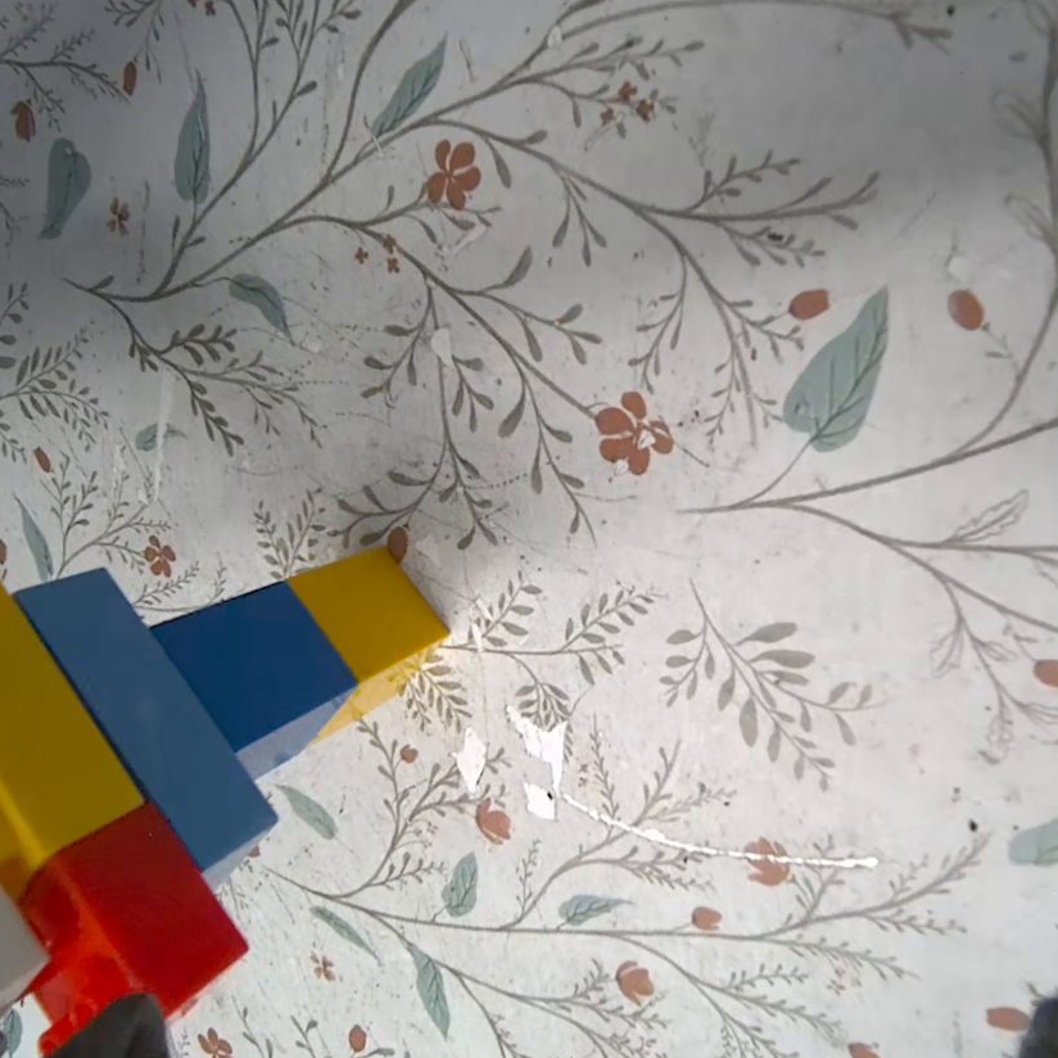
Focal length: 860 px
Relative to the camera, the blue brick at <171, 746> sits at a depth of seventeen centimetres.
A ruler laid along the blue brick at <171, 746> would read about six centimetres.
